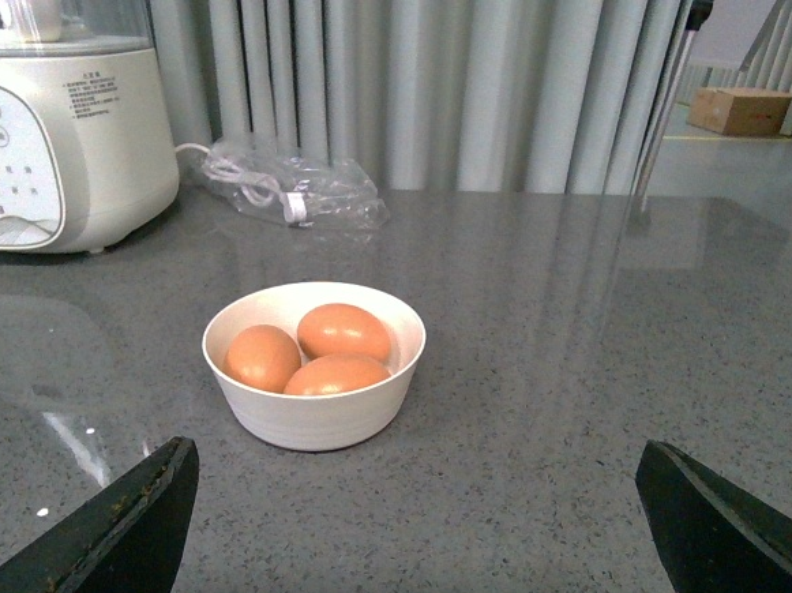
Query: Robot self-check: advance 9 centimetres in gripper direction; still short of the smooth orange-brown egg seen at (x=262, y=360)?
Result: yes
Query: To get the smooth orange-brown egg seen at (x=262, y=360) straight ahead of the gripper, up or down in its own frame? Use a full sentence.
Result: In the tool frame, pointing straight at the smooth orange-brown egg seen at (x=262, y=360) requires the gripper to move down.
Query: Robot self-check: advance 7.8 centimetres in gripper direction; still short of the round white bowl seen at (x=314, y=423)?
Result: yes
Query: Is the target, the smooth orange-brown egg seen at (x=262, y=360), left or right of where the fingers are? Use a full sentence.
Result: To grasp the smooth orange-brown egg seen at (x=262, y=360), the jaws have to slide left.
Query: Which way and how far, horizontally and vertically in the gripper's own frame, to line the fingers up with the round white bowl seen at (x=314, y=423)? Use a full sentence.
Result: The in-plane displacement from the gripper axis to the round white bowl seen at (x=314, y=423) amounts to 32 millimetres left and 95 millimetres down.
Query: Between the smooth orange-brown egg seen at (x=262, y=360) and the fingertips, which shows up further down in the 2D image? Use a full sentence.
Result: In the 2D image, the fingertips appear further down.
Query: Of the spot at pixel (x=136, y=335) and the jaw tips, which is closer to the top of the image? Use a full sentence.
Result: The spot at pixel (x=136, y=335) is closer to the top edge than the jaw tips.
